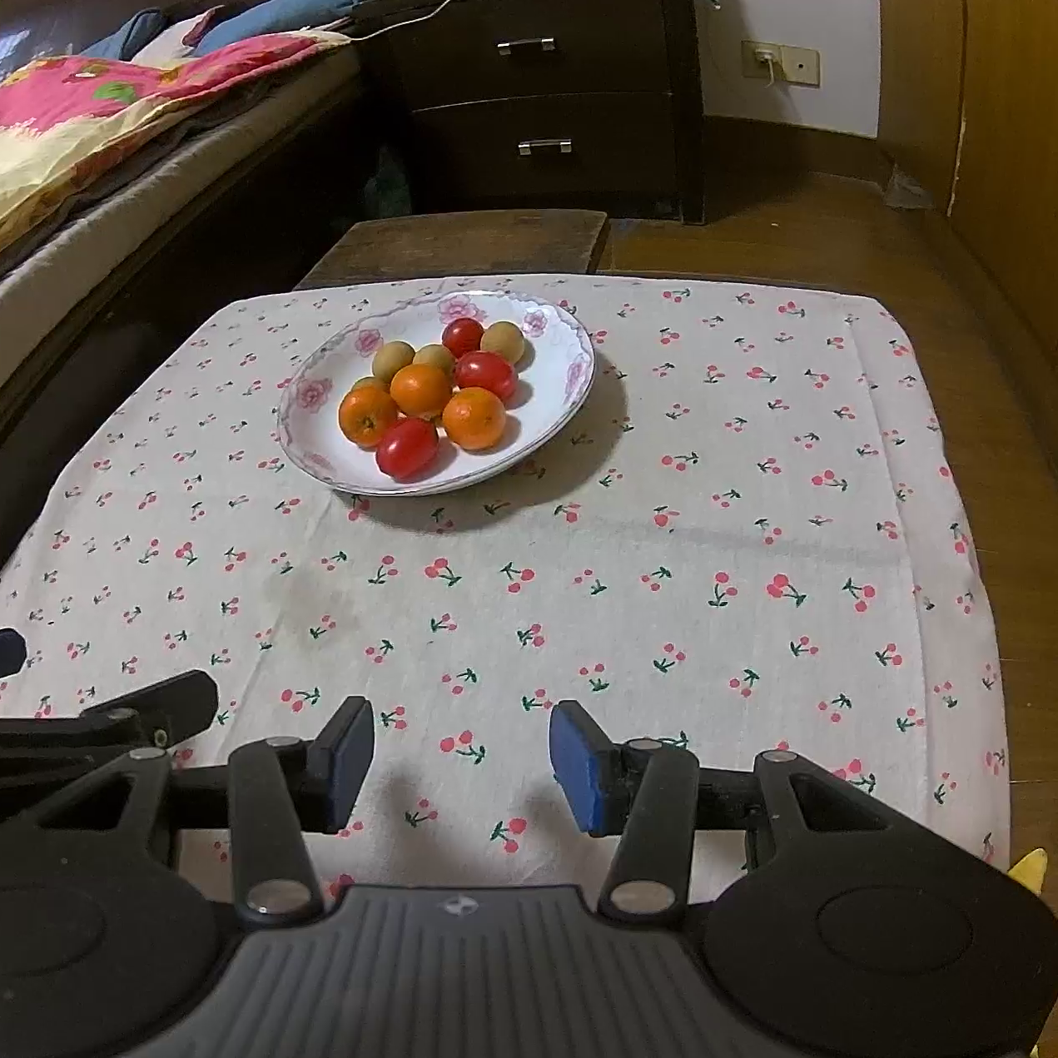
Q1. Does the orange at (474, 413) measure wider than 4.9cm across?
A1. Nope.

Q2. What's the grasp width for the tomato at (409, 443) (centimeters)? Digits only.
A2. 3.6

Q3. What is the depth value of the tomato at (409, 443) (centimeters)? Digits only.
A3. 31.8

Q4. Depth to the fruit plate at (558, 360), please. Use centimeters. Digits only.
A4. 34.7

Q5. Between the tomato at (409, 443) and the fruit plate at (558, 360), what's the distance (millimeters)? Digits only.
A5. 105

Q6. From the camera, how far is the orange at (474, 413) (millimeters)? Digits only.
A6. 317

